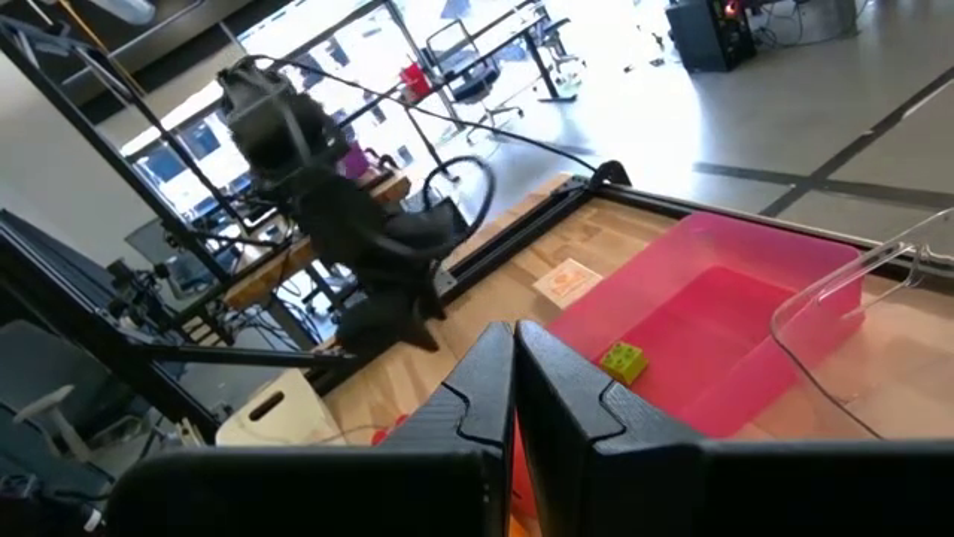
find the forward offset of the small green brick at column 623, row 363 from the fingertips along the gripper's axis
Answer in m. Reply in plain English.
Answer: 0.316 metres along the approach axis.
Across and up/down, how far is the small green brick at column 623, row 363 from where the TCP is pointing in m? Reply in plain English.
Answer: I'd say 0.134 metres right and 0.199 metres down.
